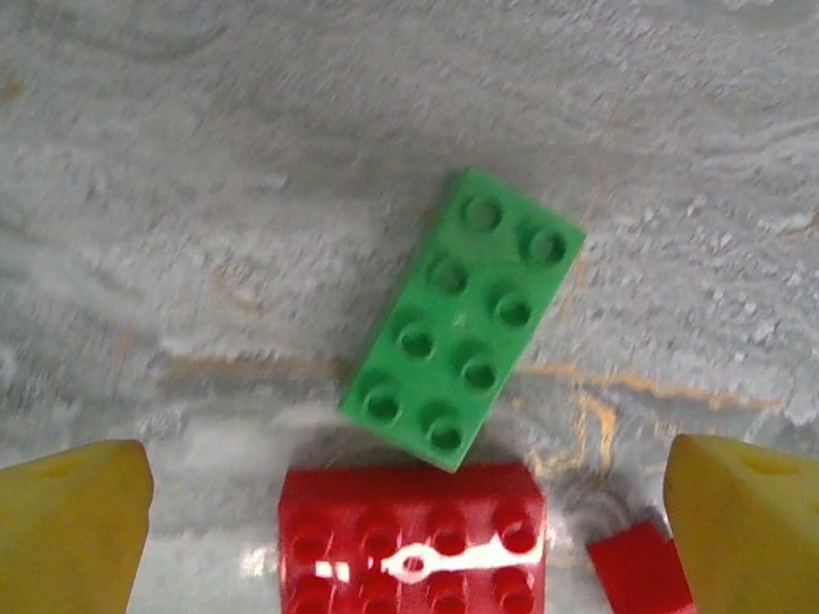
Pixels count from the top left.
Considering only straight-line distance, is the green two-by-four studded plastic brick at x=464, y=318 more than 0.09 m from the gripper's fingertips?
A: No
B: Yes
=> A: No
To put the red studded brick at x=410, y=556 at the green two-by-four studded plastic brick at x=464, y=318, which way in the frame must it move? Select up or down.
A: down
B: up
=> B: up
